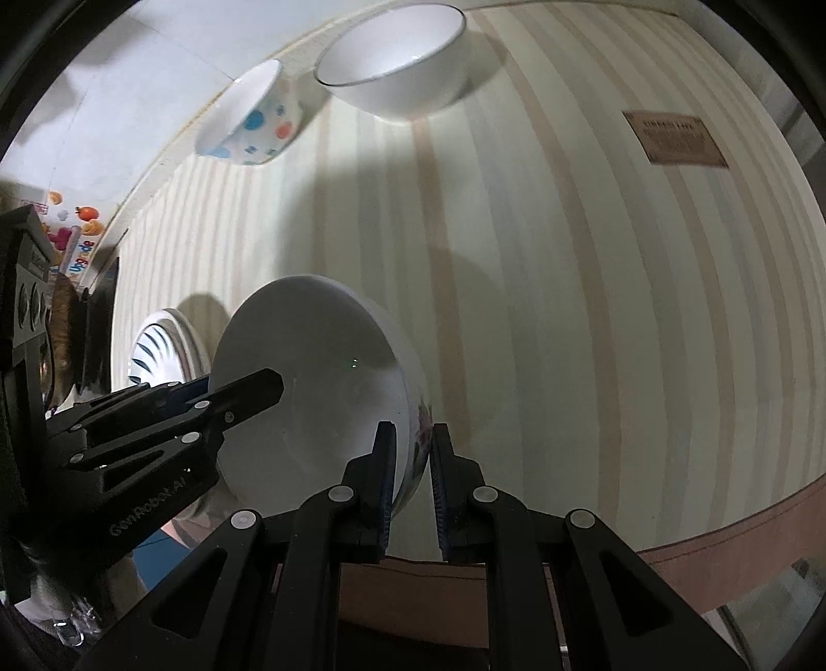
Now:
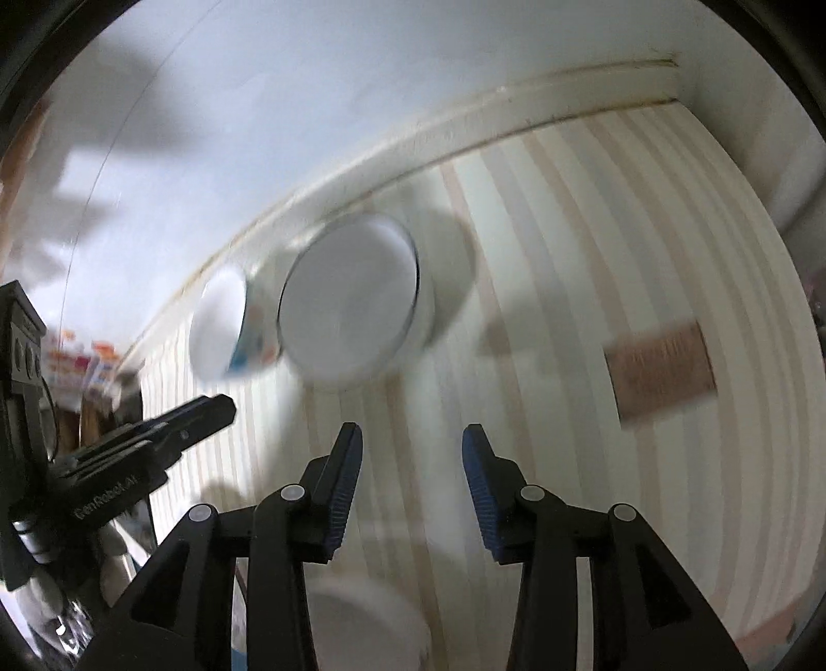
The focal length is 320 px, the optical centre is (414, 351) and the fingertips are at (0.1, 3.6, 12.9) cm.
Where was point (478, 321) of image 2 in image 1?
[508, 88]
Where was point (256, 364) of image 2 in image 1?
[271, 138]
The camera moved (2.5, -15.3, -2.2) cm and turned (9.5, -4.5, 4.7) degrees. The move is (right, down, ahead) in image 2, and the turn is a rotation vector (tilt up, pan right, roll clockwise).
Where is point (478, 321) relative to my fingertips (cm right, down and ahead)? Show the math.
In image 1: (508, 88)
Lens distortion: too large to triangulate
Depth by eye: about 21.5 cm
Right of the camera = (x - centre x) * depth / focal length = (478 - 414) * 21.5 / 320 = 4.3 cm
Down from the camera = (y - centre y) * depth / focal length = (321 - 351) * 21.5 / 320 = -2.0 cm
Offset = (right, down, depth) - fingertips = (4.3, -2.0, 21.5) - (0.1, 3.6, 12.9) = (4.2, -5.6, 8.6) cm
Between the fingers? no
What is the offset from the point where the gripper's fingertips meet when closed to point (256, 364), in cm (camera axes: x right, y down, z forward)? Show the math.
In image 1: (271, 138)
Lens distortion: too large to triangulate
Depth by eye: about 26.5 cm
Right of the camera: about -14.3 cm
Down from the camera: about 1.2 cm
Offset = (right, down, depth) - fingertips = (-14.3, 1.2, 26.5) - (0.1, 3.6, 12.9) = (-14.4, -2.4, 13.6) cm
Between the fingers? no
